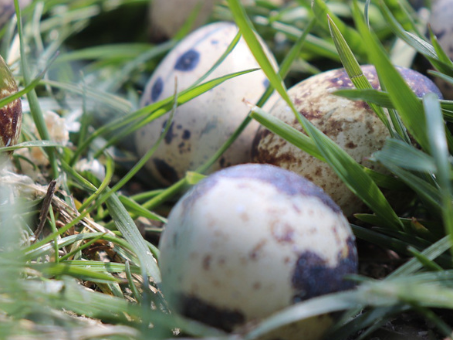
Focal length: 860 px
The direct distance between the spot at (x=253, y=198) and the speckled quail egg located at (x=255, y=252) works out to 0.8 cm.
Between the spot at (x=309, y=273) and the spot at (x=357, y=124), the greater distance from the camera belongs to the spot at (x=357, y=124).
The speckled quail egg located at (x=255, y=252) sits 11.4 cm from the camera.
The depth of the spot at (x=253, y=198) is 11.8 cm.
